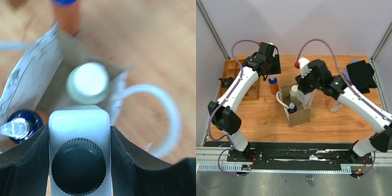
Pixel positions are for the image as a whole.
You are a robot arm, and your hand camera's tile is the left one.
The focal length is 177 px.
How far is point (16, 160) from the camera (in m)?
0.077
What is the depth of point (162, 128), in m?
0.417
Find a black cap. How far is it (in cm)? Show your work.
Position in the image: (79, 166)
Edges: (78, 138), (78, 195)
Size in pixels = 195 - 138 = 57 px
Physical size: about 3.5 cm
Distance from the camera = focal length * physical size / size in pixels = 177 * 3.5 / 57 = 10.9 cm
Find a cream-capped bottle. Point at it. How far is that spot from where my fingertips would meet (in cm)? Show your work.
Where the fingertips would meet: at (81, 129), depth: about 14.9 cm
Cream-capped bottle: at (88, 82), depth: about 25.0 cm
Ahead = object depth - fingertip depth = 25.0 - 14.9 = 10.1 cm
Right of the fingertips: about 0.5 cm
Down from the fingertips: about -5.4 cm
Straight-line distance = sqrt(ahead^2 + right^2 + down^2) = sqrt(10.1^2 + 0.5^2 + (-5.4)^2) = 11.5 cm
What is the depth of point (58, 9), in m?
0.317
